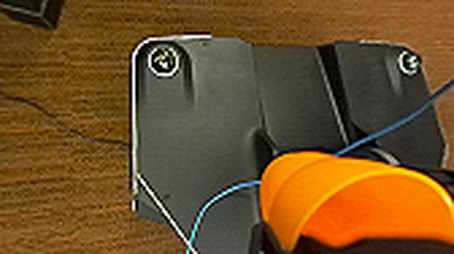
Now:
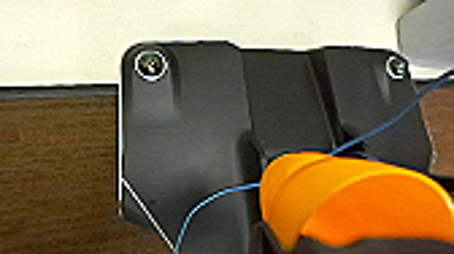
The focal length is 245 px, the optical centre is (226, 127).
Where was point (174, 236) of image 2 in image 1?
[187, 230]
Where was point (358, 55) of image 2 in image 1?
[370, 50]
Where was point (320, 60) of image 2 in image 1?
[330, 55]
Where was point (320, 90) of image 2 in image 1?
[331, 86]
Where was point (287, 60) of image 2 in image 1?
[298, 56]
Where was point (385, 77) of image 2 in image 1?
[396, 71]
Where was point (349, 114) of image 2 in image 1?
[361, 110]
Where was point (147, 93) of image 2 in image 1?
[160, 89]
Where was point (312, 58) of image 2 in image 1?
[322, 52]
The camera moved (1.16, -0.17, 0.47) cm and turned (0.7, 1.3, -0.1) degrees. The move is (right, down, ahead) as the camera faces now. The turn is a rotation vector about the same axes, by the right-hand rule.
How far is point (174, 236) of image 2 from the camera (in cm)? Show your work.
Match in image 1: (187, 230)
Lens distortion: small
With the camera's turn undone = (187, 230) rotated by (-0.7, -1.3, 0.1) degrees = (181, 234)
Disparity in x = 181 - 174 = 7 px, too small to triangulate
Estimated depth: about 37.7 cm
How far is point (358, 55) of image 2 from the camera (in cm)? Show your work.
Match in image 1: (370, 50)
Lens distortion: small
With the camera's turn undone = (370, 50) rotated by (-0.7, -1.3, 0.1) degrees = (362, 54)
Disparity in x = 362 - 358 = 4 px, too small to triangulate
Estimated depth: about 56.0 cm
